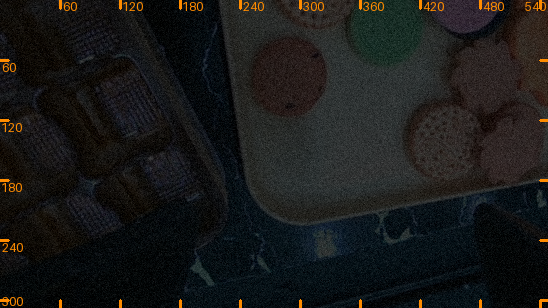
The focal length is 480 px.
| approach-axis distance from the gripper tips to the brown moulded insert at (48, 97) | 6 centimetres |
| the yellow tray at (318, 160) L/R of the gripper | left |
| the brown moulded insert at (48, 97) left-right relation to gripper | left |
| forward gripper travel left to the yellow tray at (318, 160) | 10 centimetres |
